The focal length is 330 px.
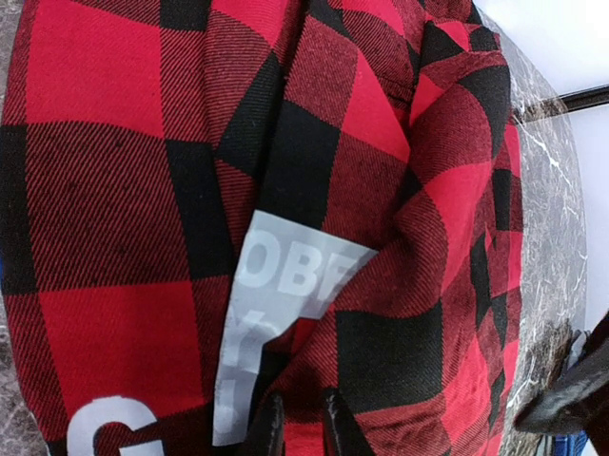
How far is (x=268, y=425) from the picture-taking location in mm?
70

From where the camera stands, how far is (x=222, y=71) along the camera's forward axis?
8.5 centimetres

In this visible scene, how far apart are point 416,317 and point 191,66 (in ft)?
0.33

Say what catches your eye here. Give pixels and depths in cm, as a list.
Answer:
- grey label (285, 285): 9.5 cm

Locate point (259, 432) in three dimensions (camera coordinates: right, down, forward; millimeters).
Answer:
(-9, 48, 67)

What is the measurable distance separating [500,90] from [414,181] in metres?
0.07

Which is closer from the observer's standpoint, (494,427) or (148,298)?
(148,298)

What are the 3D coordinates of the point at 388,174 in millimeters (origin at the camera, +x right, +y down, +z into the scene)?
(33, -20, 114)

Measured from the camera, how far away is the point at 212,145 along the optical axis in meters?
0.09

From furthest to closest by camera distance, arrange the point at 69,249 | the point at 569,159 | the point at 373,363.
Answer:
1. the point at 569,159
2. the point at 373,363
3. the point at 69,249

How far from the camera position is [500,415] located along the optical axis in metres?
0.18

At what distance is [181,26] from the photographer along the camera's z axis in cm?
7.9

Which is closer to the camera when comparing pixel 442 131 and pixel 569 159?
pixel 442 131

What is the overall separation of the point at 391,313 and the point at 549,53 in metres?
0.53

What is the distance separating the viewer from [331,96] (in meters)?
0.10

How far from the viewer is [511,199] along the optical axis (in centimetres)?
17.6

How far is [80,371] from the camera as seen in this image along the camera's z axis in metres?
0.06

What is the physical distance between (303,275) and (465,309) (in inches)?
2.75
